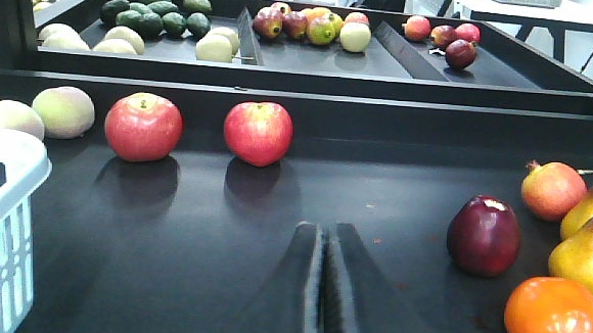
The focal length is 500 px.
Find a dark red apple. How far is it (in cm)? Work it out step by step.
Pixel: (485, 231)
Edge pixels: (483, 195), (483, 276)
Size in the image = 276 - 195 = 81 px
Real size ~ 8.6 cm
Distance = focal length * real size / size in the image = 500 * 8.6 / 81 = 53.1 cm
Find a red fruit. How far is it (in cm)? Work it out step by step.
Pixel: (553, 186)
Edge pixels: (527, 164), (570, 207)
Size in the image = sqrt((570 - 527)**2 + (207 - 164)**2) = 61 px
Real size ~ 8.1 cm
Distance = focal length * real size / size in the image = 500 * 8.1 / 61 = 66.4 cm
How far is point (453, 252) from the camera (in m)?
0.56
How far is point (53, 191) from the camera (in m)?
0.61
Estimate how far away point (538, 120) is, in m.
0.88
